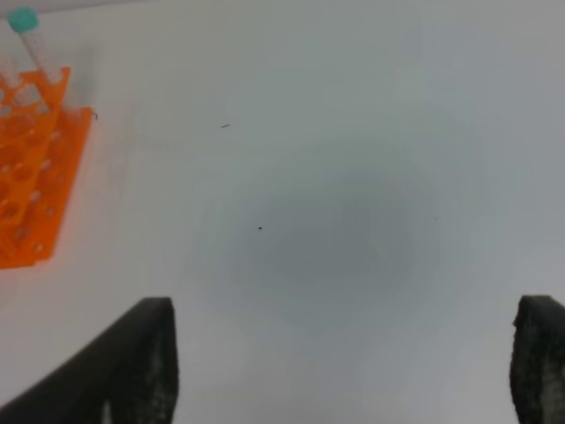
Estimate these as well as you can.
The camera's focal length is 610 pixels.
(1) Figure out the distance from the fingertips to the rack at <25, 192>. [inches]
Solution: 15.4 inches
